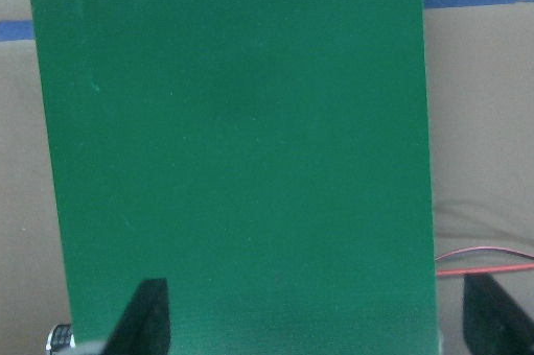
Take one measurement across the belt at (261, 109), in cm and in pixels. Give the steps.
Physical size ~ 14.6 cm
Edge pixels: (47, 119), (427, 102)
Apparent size = sqrt((427 - 47)**2 + (119 - 102)**2) = 380 px
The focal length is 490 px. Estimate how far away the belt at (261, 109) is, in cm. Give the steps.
Depth = focal length * physical size / apparent size = 490 * 14.6 / 380 = 18.8 cm
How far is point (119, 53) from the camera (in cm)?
18.4
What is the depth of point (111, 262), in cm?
19.3
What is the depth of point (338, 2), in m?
0.185
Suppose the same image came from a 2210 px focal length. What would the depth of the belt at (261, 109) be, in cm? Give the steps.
Depth = focal length * physical size / apparent size = 2210 * 14.6 / 380 = 84.9 cm
